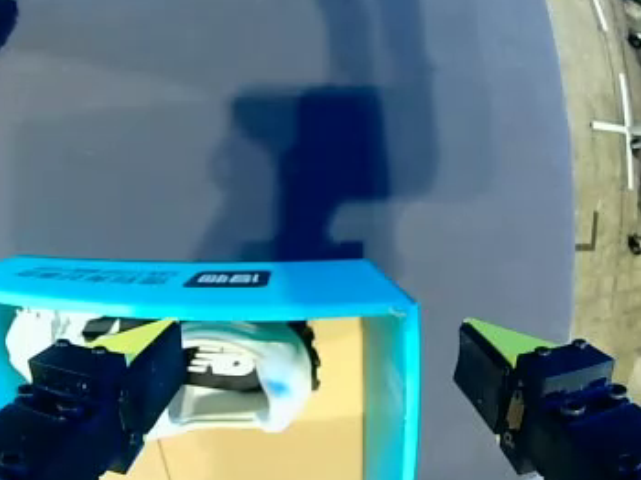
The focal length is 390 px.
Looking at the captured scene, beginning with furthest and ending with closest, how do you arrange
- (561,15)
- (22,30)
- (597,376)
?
(561,15), (22,30), (597,376)

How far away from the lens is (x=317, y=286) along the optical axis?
243mm

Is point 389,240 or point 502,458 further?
point 502,458

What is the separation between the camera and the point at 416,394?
0.684 feet

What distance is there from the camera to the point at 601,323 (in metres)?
1.233

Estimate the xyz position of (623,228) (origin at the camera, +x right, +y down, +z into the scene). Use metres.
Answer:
(1.196, 0.007, 1.194)

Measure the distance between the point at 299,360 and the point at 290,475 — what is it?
7.66 inches

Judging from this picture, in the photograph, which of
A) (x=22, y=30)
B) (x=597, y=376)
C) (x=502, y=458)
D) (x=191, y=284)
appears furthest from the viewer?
(x=502, y=458)

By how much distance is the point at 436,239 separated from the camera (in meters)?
0.344

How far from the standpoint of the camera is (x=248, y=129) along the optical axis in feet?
1.062

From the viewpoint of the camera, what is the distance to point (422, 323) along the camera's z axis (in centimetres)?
35.1

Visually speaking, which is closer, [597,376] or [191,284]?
[597,376]

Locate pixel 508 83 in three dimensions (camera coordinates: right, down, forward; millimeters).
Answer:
(190, -151, 334)

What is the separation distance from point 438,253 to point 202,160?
0.228 meters

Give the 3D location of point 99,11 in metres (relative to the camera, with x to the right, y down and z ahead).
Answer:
(-0.232, -0.224, 0.300)

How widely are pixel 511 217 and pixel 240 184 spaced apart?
0.258 m

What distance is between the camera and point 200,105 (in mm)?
319

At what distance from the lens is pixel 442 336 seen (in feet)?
1.161

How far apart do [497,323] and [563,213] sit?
0.440 feet

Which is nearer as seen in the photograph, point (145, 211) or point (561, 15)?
point (145, 211)

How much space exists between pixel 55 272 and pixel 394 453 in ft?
0.947

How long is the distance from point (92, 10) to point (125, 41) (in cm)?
6.5

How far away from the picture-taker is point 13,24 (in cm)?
29.2
